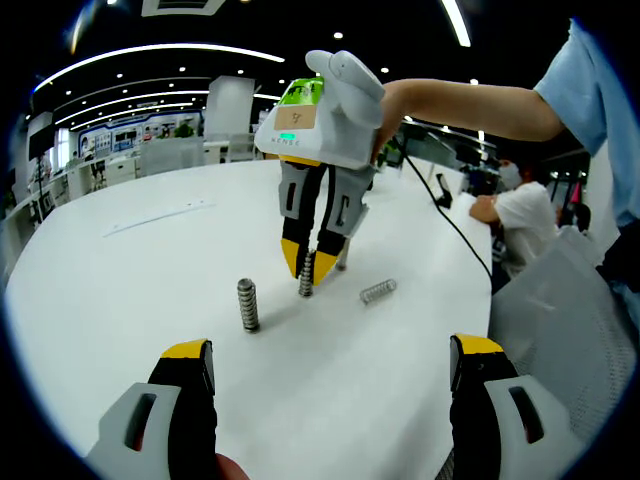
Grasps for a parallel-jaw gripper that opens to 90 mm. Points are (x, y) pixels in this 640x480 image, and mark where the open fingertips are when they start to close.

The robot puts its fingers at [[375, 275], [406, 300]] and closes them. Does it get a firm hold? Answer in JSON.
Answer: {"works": true}

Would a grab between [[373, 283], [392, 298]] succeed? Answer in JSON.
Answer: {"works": true}

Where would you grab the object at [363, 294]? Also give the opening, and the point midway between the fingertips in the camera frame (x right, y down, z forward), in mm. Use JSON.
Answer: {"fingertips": [[370, 282], [390, 300]], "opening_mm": 39, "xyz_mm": [66, 62, 262]}

